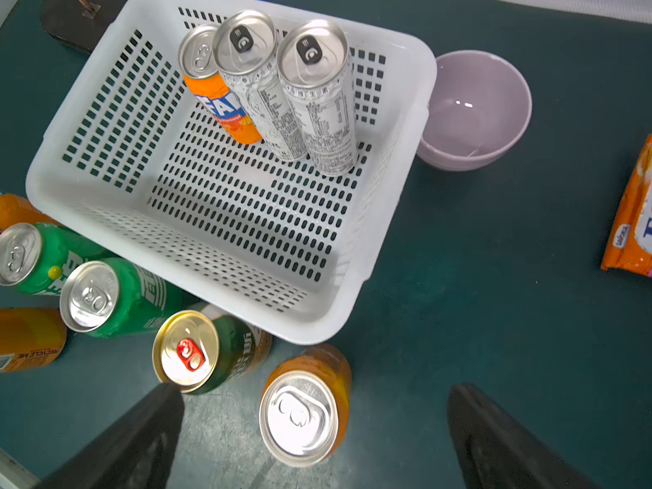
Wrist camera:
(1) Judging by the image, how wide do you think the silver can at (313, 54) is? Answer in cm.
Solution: 5.4 cm.
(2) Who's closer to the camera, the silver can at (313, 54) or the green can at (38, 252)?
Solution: The silver can.
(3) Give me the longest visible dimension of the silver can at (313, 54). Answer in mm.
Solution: 140 mm.
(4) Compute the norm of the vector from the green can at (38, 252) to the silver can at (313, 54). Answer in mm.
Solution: 290 mm.
